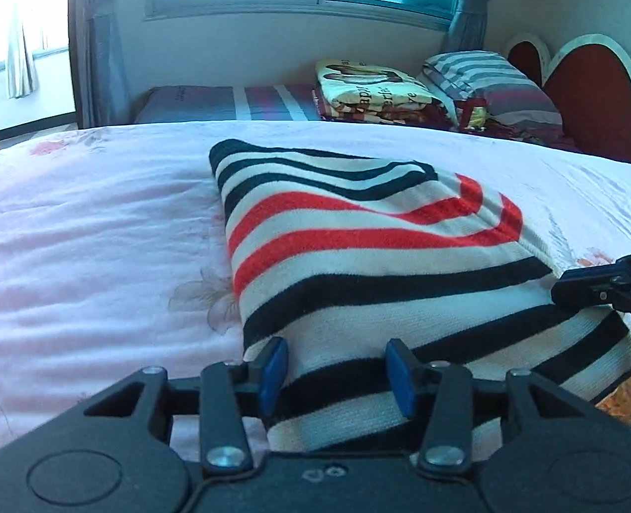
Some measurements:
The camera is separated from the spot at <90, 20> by 116.4 cm.
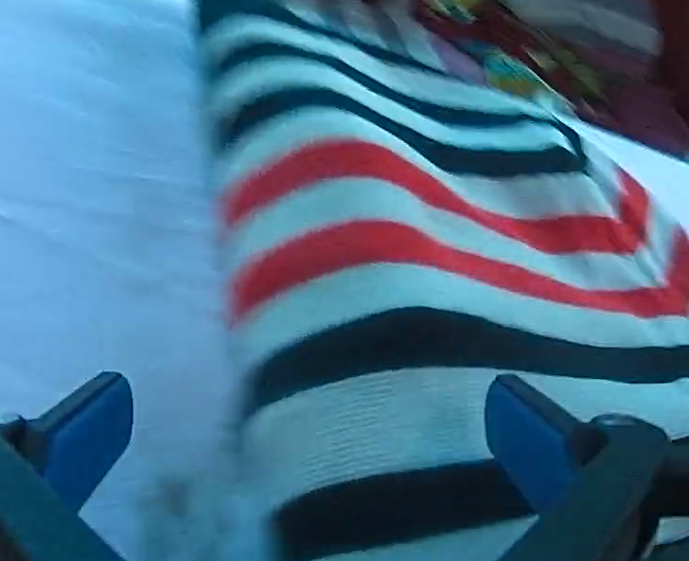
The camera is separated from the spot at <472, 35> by 121.0 cm.
